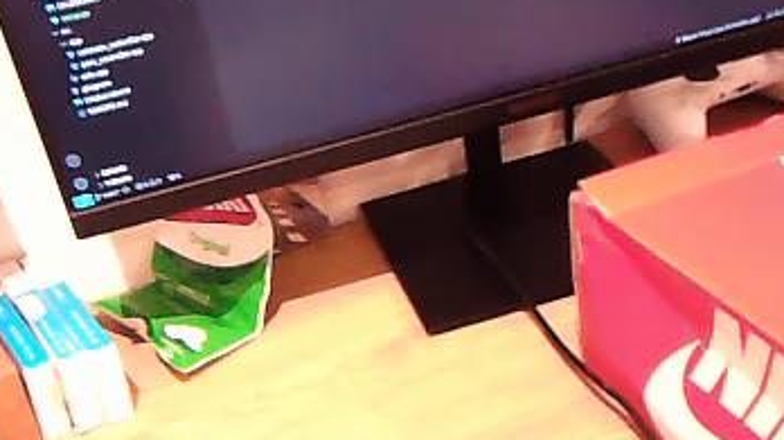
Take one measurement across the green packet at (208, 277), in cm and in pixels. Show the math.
Real span ≈ 11.1 cm
Edge pixels: (154, 344), (265, 210)
Span in the image = sqrt((265 - 154)^2 + (344 - 210)^2) = 174 px
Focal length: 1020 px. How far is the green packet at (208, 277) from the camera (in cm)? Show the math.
Distance from the camera = focal length * real span / span in the image = 1020 * 11.1 / 174 = 65.1 cm
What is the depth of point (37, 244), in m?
0.69
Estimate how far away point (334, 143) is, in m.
0.58
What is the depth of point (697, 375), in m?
0.46
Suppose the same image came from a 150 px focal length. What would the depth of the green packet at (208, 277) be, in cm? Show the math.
Distance from the camera = focal length * real span / span in the image = 150 * 11.1 / 174 = 9.6 cm
